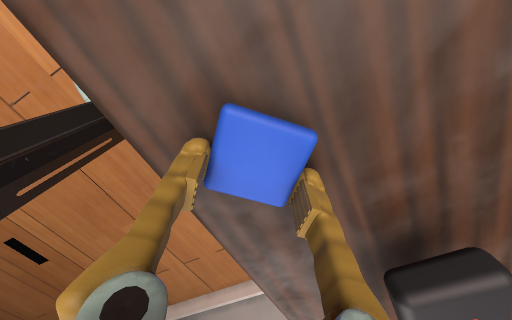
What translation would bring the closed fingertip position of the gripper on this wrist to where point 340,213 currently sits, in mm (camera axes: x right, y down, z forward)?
(70, 34, 24)

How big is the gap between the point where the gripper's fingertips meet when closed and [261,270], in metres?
0.115

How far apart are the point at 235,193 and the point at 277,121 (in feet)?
0.182

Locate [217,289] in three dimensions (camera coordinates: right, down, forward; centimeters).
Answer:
(-29.1, 97.8, 149.9)

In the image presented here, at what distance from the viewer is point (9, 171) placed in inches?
10.74

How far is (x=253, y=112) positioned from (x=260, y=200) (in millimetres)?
60

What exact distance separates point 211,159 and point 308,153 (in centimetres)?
5.9

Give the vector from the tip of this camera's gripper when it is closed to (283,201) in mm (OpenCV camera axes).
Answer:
(22, 20, 2)

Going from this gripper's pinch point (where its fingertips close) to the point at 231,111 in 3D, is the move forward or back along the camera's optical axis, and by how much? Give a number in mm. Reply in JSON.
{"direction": "back", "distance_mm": 28}

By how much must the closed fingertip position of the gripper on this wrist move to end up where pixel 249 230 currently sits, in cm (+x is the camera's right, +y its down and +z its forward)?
(-0.3, 5.1, 3.3)

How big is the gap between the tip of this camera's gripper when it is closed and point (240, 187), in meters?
0.013

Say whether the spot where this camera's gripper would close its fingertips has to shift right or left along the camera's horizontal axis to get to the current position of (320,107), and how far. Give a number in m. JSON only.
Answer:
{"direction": "right", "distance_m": 0.041}

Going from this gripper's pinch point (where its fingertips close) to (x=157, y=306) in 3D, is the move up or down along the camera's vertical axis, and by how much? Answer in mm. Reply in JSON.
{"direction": "down", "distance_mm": 26}

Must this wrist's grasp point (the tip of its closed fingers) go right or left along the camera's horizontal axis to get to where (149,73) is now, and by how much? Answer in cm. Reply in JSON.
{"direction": "left", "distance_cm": 5.7}

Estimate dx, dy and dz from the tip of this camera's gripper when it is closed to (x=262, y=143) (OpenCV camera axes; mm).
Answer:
(6, -19, -19)

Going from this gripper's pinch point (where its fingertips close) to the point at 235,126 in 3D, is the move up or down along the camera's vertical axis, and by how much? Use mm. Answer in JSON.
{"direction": "up", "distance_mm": 28}

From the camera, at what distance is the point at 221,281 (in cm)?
145.1

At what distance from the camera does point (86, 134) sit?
0.397 meters

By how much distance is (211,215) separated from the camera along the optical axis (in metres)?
0.160

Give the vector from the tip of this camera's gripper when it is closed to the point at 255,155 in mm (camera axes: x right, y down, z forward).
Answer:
(2, -12, -16)
